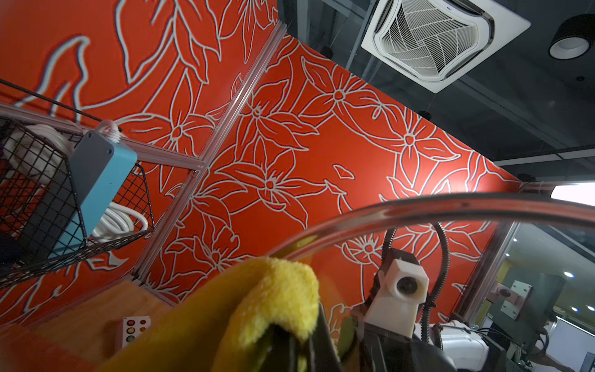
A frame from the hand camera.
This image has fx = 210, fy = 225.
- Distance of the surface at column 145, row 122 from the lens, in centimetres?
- 43.8cm.
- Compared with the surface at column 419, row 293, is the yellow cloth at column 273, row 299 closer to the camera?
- Yep.
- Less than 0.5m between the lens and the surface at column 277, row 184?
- Nope.
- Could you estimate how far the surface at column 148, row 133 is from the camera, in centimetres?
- 46.3cm.
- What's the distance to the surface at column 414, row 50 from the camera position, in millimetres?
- 1865mm.
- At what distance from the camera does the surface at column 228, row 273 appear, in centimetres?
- 8.6cm.
